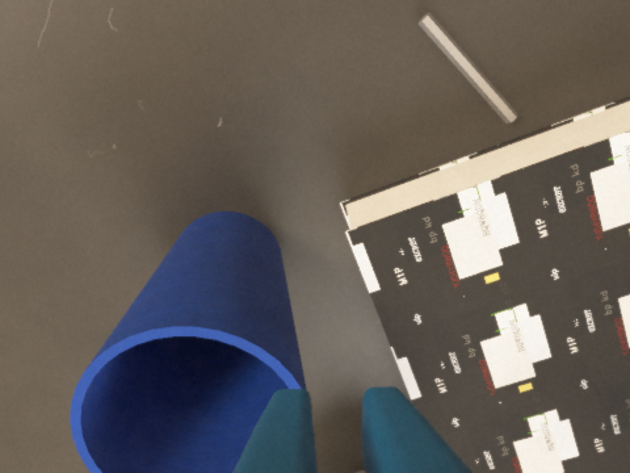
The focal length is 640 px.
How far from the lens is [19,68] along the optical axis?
0.805ft

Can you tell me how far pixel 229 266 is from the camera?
0.21 m

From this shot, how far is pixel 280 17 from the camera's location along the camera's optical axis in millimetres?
242

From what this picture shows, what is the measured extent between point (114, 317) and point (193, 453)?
102 mm

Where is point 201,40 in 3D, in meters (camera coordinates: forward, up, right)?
(0.244, 0.076, -0.044)

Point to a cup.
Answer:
(192, 379)

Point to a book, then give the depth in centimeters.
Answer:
(545,289), 25.5 centimeters

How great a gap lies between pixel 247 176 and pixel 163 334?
4.45 inches

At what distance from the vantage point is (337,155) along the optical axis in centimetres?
26.4

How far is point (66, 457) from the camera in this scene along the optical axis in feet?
1.06

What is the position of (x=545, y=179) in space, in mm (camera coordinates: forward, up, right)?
(237, 21, 83)

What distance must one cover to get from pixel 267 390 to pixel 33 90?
150mm

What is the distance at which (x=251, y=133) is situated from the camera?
0.26m

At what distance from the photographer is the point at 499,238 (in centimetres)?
24.5

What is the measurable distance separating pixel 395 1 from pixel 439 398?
0.530 ft

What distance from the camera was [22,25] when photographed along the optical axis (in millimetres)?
239
